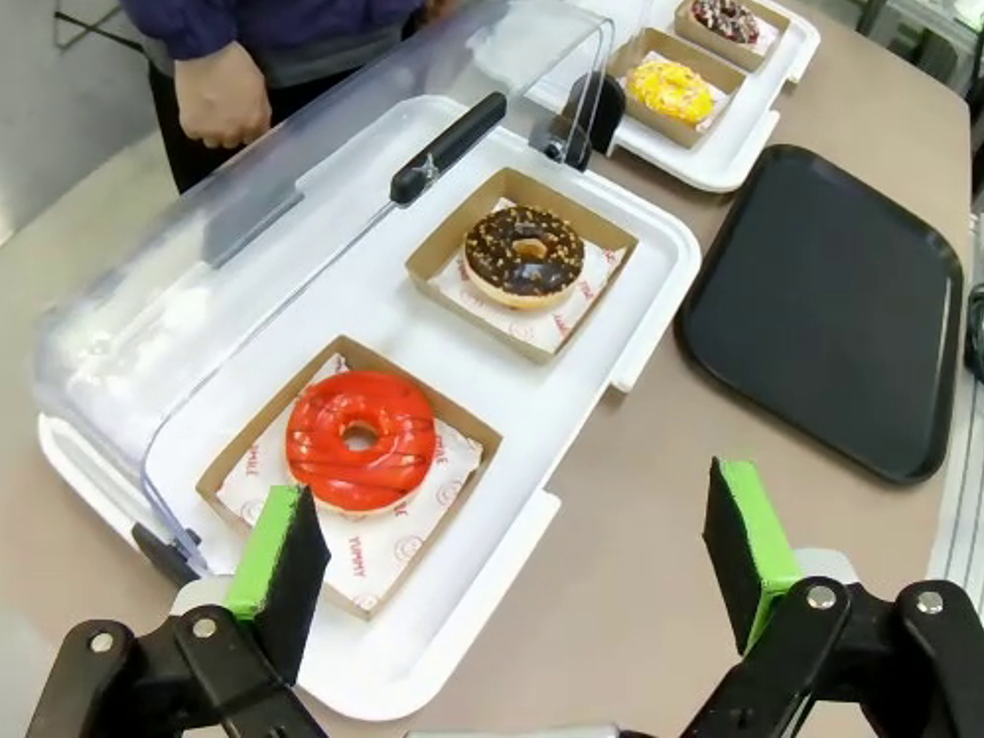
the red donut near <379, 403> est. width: 9 cm
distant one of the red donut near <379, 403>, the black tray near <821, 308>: the black tray
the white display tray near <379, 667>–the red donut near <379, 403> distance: 16 cm
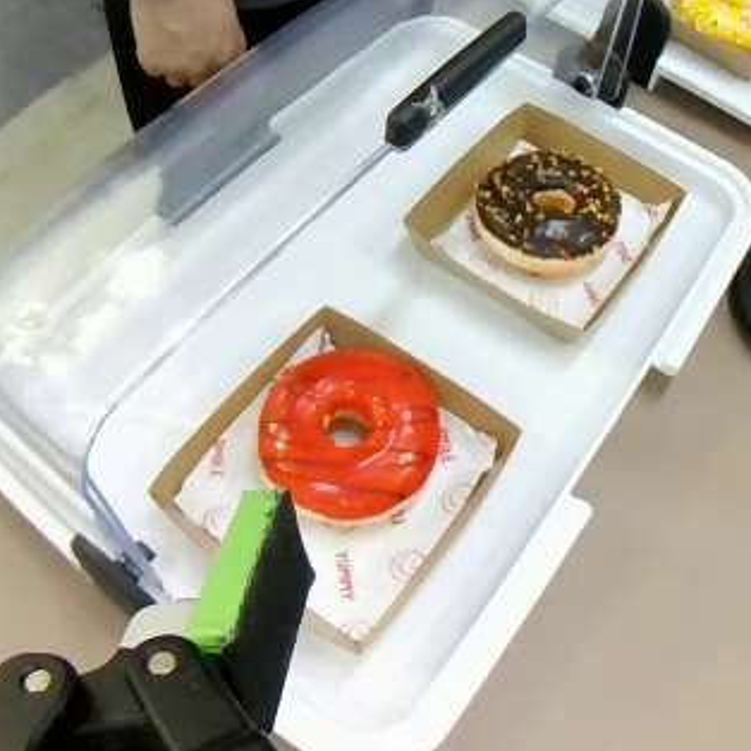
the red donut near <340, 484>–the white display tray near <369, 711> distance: 11 cm
